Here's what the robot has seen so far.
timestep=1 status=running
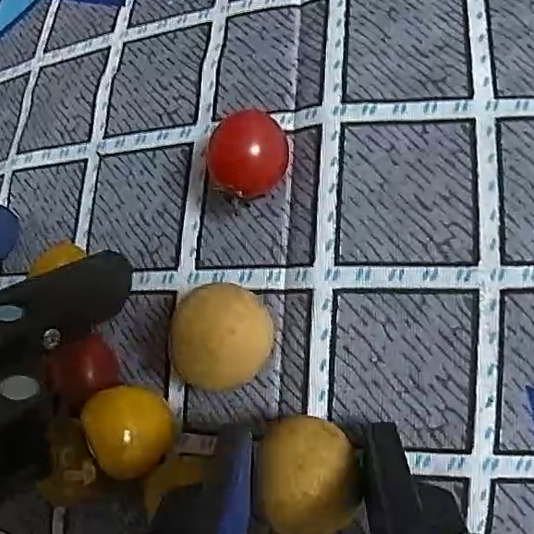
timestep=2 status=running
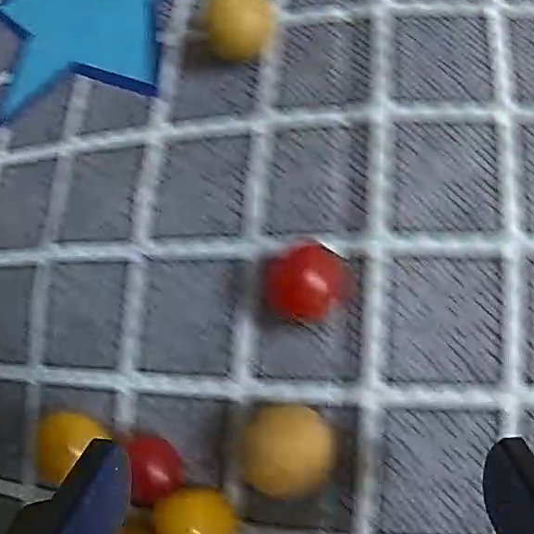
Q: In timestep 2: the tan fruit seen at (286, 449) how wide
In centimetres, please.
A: 2.7 cm
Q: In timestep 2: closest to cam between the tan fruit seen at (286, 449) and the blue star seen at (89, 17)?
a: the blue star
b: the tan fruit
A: b
